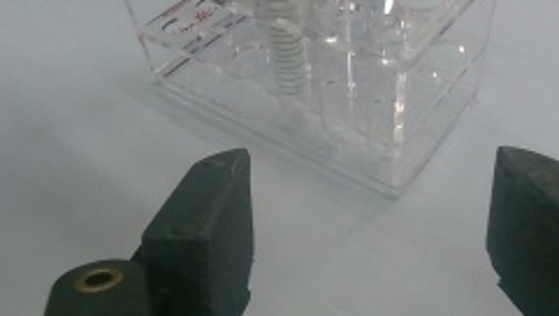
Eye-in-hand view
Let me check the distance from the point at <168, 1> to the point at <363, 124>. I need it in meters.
0.198 m
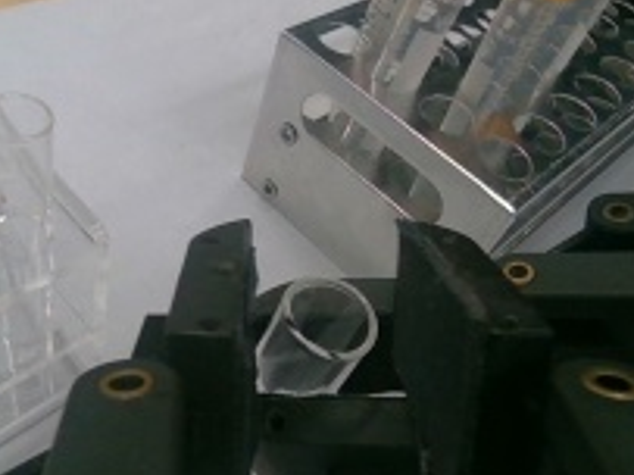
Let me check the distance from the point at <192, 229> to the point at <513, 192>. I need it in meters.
0.122 m
